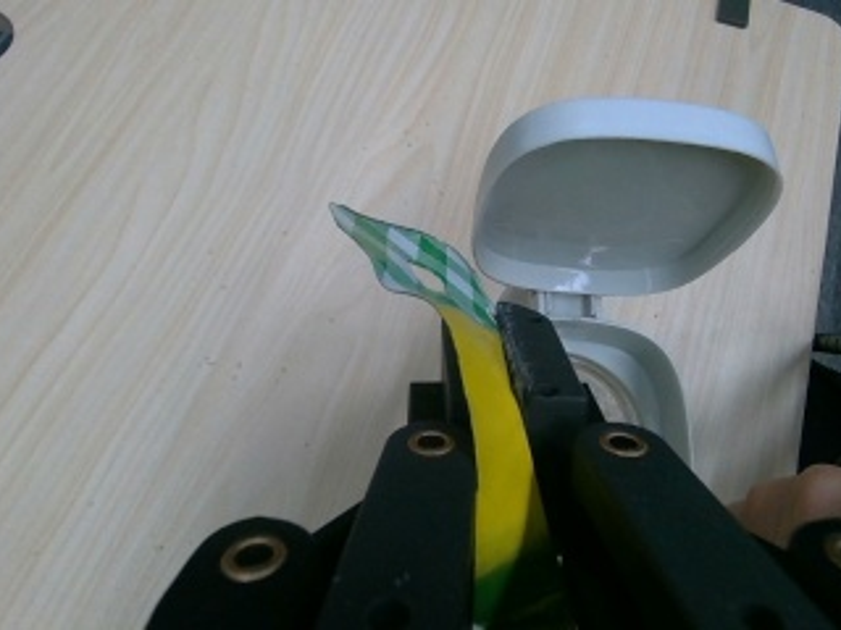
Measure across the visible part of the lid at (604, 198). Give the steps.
Actual size ≈ 7.3 cm
Edge pixels: (479, 198), (776, 198)
Size in pixels = 776 − 479 = 297 px
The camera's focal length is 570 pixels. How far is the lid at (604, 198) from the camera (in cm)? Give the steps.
Depth = focal length × actual size / size in pixels = 570 × 7.3 / 297 = 14.0 cm
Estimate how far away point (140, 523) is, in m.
0.252
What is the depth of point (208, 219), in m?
0.307
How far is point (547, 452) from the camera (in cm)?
8.3
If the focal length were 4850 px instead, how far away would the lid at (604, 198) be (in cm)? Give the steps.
Depth = focal length × actual size / size in pixels = 4850 × 7.3 / 297 = 119.2 cm
